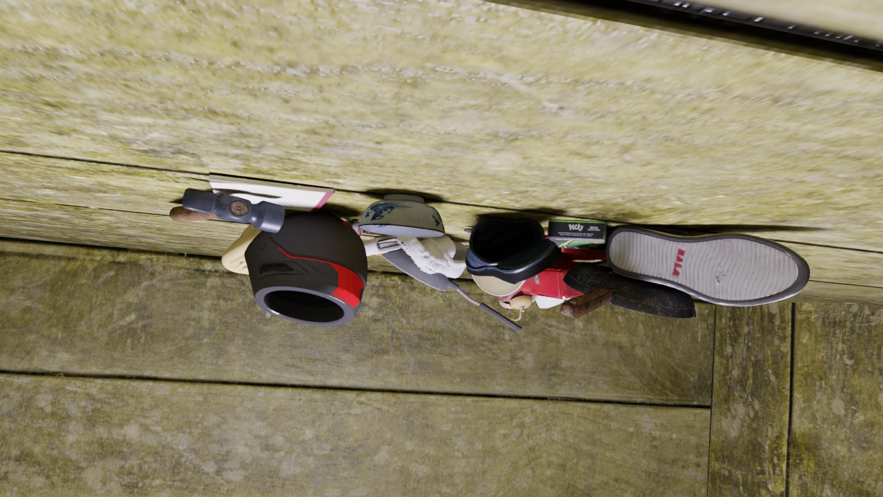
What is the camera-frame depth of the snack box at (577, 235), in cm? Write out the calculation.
Edges: (547, 233), (606, 234)
Real size across the view ~ 9.1 cm
Apparent size = sqrt((606 - 547)**2 + (234 - 233)**2) = 59 px
Focal length ~ 630 px
Depth = focal length * real size / apparent size = 630 * 9.1 / 59 = 97.2 cm
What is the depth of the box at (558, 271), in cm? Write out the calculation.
Edges: (521, 291), (604, 249)
Real size across the view ~ 16.9 cm
Apparent size = sqrt((604 - 521)**2 + (291 - 249)**2) = 93 px
Depth = focal length * real size / apparent size = 630 * 16.9 / 93 = 114.5 cm
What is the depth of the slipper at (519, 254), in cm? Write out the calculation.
Edges: (466, 252), (561, 252)
Real size across the view ~ 14.0 cm
Apparent size = 561 - 466 = 95 px
Depth = focal length * real size / apparent size = 630 * 14.0 / 95 = 92.8 cm
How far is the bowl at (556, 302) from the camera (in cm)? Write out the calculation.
Edges: (536, 304), (599, 261)
Real size across the view ~ 16.1 cm
Apparent size = sqrt((599 - 536)**2 + (304 - 261)**2) = 76 px
Depth = focal length * real size / apparent size = 630 * 16.1 / 76 = 133.5 cm
